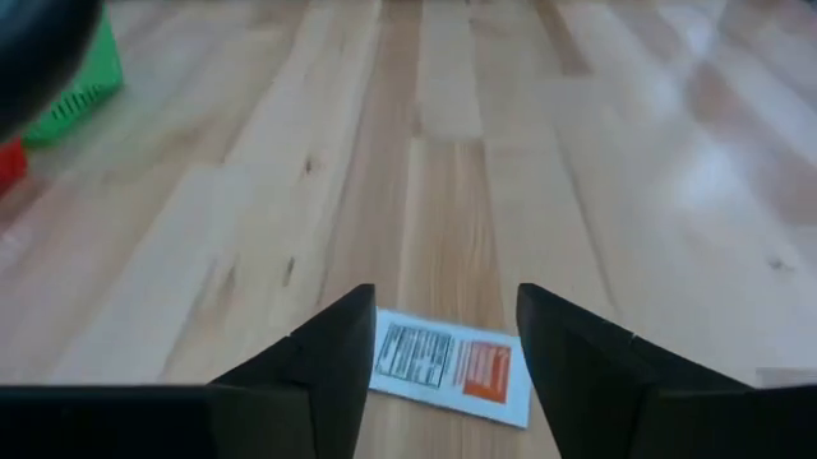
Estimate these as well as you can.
1. Would moving the gripper 2 cm in its pointing direction leave it still before the white printed packet? True or false?
True.
2. The white printed packet: lateral and vertical shift needed to align the TCP? In cm, please. Round it. Tell me briefly.
Shift it 0 cm to the right and 4 cm down.
